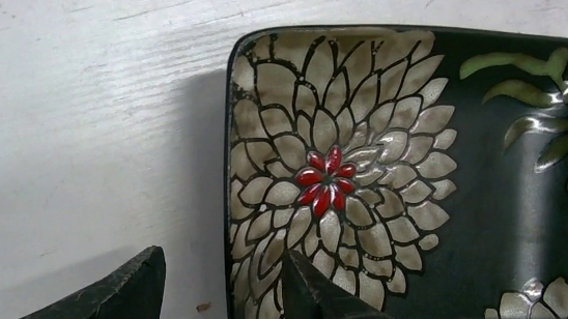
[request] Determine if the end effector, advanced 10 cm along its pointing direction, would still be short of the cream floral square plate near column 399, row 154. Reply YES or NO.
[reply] NO
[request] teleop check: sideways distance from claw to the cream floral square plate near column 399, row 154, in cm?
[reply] Right 8.1 cm
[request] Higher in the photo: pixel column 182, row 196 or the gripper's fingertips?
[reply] Pixel column 182, row 196
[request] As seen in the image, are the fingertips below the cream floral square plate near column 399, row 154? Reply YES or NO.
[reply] YES
